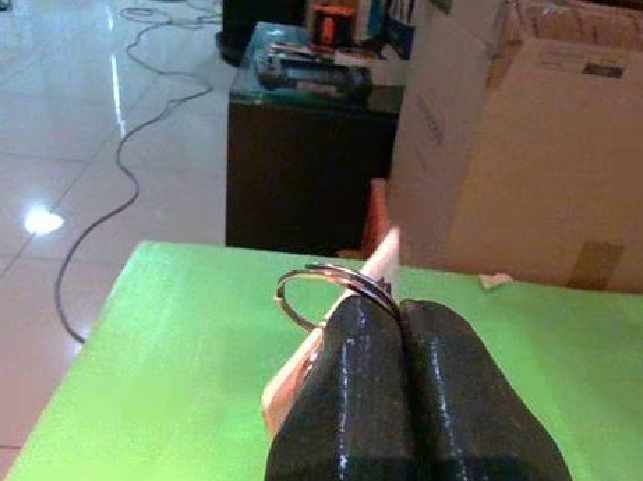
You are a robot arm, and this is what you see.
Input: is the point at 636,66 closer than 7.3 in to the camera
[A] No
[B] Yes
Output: [A]
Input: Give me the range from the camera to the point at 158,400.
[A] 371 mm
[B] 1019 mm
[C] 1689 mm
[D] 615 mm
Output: [A]
